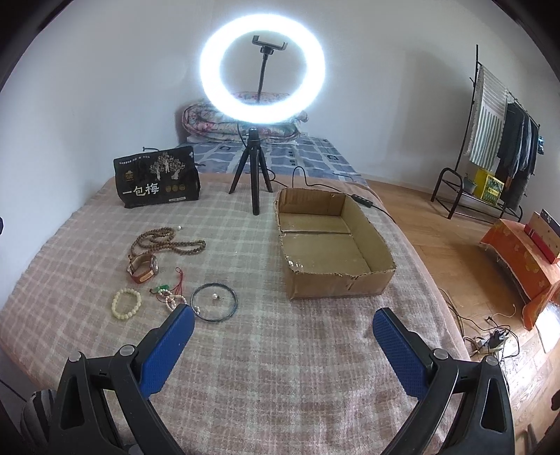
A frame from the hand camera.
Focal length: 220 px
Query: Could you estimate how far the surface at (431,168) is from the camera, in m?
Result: ~1.686 m.
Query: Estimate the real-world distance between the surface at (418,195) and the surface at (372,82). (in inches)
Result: ~43.8 in.
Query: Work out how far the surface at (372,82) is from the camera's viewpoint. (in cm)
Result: ~128.2 cm.
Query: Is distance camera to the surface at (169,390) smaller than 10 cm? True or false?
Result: False.
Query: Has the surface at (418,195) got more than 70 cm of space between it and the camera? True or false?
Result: True.
